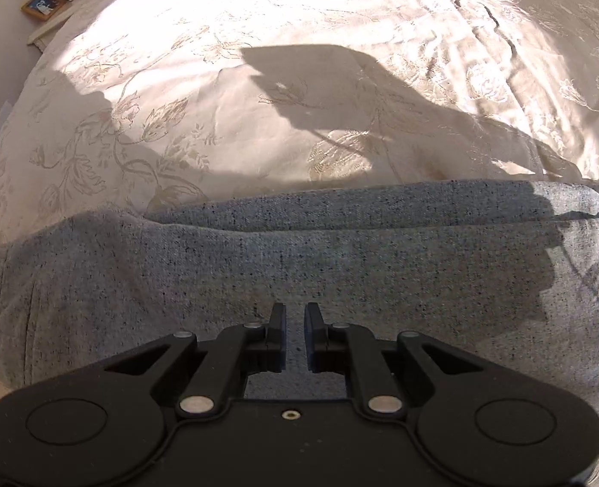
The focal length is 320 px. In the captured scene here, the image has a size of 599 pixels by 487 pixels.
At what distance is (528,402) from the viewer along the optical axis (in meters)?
0.052

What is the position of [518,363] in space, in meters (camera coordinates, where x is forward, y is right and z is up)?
(0.170, 0.150, -0.083)

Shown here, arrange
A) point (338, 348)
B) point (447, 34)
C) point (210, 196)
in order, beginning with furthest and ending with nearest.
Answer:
point (447, 34), point (210, 196), point (338, 348)

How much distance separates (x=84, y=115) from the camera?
1.067 ft

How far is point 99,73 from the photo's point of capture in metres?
0.360

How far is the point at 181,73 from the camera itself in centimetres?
31.4

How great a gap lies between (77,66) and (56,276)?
16.34 inches

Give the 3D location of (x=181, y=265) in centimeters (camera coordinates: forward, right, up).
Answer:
(20.5, -7.9, -1.5)

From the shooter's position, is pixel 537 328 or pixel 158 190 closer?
pixel 537 328

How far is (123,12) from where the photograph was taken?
18.09 inches

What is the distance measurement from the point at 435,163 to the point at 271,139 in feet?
0.446

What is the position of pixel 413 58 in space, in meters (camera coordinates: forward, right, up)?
(0.275, 0.119, 0.189)

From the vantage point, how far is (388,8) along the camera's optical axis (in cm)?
31.6

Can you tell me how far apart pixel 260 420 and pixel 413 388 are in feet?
0.141

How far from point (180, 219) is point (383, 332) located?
6.46 inches

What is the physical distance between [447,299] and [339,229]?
86 mm

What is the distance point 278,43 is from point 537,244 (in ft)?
1.064

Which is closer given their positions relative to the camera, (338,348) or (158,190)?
(338,348)

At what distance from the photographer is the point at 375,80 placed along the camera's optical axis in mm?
268

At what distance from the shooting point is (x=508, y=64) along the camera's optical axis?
0.855 feet

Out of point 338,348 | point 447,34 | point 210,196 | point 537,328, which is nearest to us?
point 338,348

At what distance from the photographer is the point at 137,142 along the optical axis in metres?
0.284

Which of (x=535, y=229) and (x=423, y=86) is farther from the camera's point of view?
(x=423, y=86)
